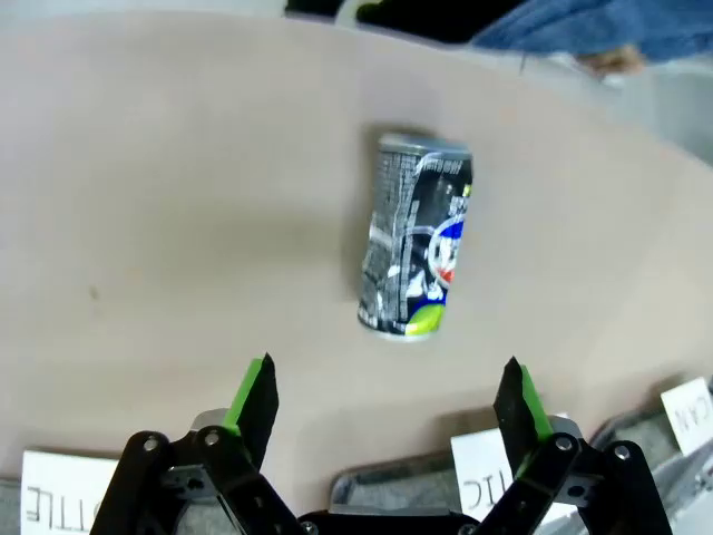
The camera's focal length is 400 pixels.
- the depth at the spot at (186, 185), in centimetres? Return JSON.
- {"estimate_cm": 21.2}
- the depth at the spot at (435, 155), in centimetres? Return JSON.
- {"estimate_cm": 19.5}
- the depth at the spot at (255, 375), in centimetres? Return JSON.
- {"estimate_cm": 12.9}
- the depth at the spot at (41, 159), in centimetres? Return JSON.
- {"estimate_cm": 17.9}
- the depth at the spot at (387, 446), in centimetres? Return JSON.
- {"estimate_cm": 32.7}
